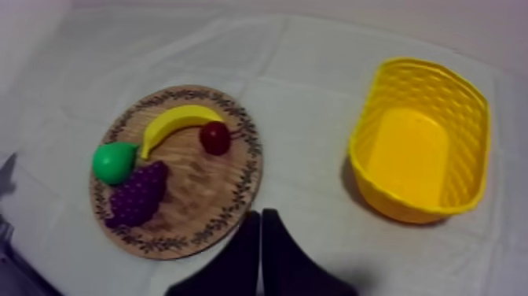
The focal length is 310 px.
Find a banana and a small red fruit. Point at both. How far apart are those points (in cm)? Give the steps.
Banana: at (189, 115), depth ≈ 47.5 cm
Small red fruit: at (215, 135), depth ≈ 44.4 cm
Offset across the image ≈ 6.0 cm
Depth offset = 47.5 - 44.4 = 3.1 cm
Straight-line distance = √(offset across the image² + depth offset²) = √(6.0² + 3.1²) = 6.8 cm
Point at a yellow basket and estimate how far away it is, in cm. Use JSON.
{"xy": [420, 140], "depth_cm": 44.7}
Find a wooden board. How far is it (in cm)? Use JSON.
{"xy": [213, 182], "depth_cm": 45.1}
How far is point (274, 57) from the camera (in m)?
0.557
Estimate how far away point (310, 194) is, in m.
0.430
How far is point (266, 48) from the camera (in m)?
0.571
